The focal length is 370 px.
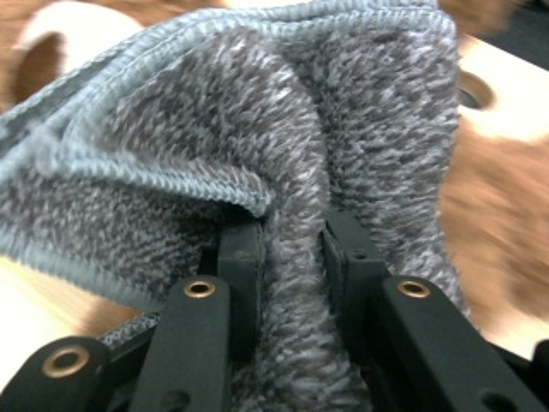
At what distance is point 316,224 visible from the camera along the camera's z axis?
0.088 meters

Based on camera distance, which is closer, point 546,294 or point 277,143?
point 277,143

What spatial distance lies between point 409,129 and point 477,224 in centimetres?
19.4

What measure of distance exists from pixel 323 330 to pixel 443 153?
0.054 metres

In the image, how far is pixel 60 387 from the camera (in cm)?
5.1

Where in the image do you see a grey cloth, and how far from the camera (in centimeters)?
(232, 129), 8.6 centimeters

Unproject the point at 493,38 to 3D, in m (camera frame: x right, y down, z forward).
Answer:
(0.915, -0.703, 1.614)

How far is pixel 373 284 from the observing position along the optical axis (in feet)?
0.251

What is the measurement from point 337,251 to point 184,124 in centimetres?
4.5

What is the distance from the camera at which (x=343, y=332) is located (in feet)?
0.254

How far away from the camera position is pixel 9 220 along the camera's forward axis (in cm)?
7.7

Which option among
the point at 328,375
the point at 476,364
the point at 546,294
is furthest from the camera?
the point at 546,294

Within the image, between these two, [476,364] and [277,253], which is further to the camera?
[277,253]

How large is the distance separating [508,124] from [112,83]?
1.081 ft

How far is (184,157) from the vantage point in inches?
3.41

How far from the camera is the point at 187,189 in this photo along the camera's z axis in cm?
8.5

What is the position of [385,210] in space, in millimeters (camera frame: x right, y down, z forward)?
(28, 1, 98)

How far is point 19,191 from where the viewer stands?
77mm
